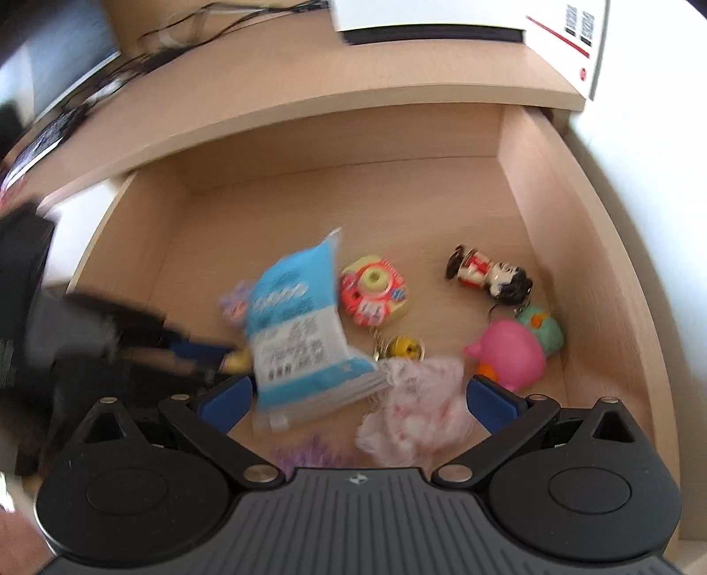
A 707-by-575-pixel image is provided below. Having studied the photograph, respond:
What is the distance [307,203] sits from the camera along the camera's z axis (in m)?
0.34

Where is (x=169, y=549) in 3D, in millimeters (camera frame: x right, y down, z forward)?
(-25, 37, 34)

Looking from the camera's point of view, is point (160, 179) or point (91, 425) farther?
point (160, 179)

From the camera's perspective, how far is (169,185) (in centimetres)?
36.1

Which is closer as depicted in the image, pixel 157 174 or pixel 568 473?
pixel 568 473

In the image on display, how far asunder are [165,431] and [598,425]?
115 mm

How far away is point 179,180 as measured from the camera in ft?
1.22

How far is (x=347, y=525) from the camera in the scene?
0.04m

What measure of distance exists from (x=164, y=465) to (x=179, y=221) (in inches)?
15.44

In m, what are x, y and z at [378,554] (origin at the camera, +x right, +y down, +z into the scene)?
(0.006, 0.037, 0.037)

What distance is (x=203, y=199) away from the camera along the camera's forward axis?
0.39 m

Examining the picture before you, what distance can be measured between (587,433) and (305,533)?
0.07 metres

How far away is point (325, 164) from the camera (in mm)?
354

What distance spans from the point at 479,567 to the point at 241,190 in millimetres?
413

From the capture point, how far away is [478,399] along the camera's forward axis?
115 millimetres

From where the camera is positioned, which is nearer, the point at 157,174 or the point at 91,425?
the point at 91,425

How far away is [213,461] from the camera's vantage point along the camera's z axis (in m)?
0.06
